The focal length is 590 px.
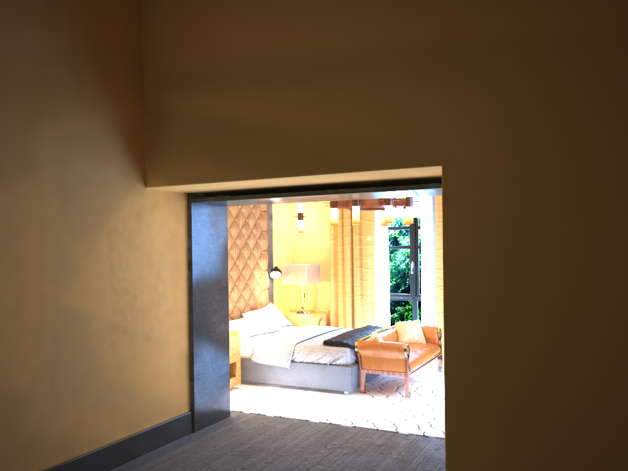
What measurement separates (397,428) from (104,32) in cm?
417

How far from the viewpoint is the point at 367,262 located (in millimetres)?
9032

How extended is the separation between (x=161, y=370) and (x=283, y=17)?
9.96ft

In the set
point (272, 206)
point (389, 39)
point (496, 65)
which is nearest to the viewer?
point (496, 65)

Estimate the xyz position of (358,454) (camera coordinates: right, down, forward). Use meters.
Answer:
(0.36, 1.78, 4.76)

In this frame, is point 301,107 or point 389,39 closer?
point 389,39

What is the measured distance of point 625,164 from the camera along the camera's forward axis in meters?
3.39

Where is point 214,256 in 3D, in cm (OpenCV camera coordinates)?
(-96, 21, 573)

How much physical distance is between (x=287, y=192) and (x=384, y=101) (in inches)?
51.1

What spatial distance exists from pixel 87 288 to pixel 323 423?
8.45ft

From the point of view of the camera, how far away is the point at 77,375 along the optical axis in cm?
425

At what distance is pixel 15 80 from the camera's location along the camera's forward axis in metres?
3.87

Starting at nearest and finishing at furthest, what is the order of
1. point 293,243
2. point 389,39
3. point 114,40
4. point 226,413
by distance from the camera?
point 389,39
point 114,40
point 226,413
point 293,243

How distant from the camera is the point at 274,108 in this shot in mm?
4412

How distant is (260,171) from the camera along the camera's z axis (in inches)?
176

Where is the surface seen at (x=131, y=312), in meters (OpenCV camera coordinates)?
(-1.47, 0.62, 4.76)

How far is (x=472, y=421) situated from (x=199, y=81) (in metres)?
3.22

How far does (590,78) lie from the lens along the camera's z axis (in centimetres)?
348

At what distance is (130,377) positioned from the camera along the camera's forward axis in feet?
15.5

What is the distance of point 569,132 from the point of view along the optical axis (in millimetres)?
3526

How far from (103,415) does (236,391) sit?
2596 mm

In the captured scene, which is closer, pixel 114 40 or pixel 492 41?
pixel 492 41

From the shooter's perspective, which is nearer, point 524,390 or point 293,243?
point 524,390
